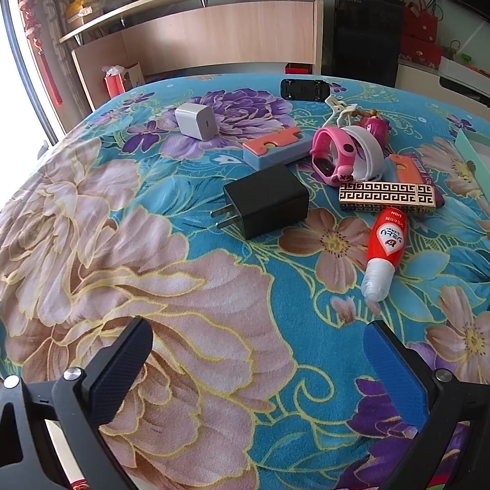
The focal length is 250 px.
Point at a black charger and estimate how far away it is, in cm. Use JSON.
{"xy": [271, 199], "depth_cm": 16.9}
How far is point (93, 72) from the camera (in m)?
0.950
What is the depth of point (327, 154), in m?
0.233
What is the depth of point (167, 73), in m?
1.314
